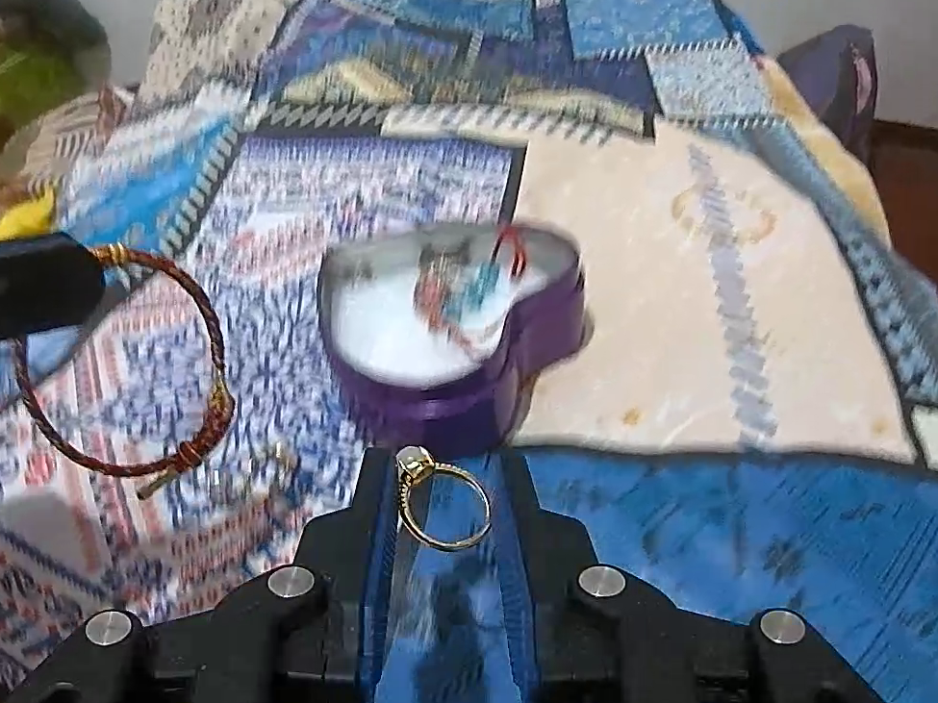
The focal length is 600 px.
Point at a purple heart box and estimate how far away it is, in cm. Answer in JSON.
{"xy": [466, 414], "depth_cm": 17.5}
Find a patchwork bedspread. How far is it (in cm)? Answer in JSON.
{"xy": [771, 422], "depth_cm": 16.9}
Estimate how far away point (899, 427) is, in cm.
15.9
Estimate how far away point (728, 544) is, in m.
0.14
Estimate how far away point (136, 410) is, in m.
0.21
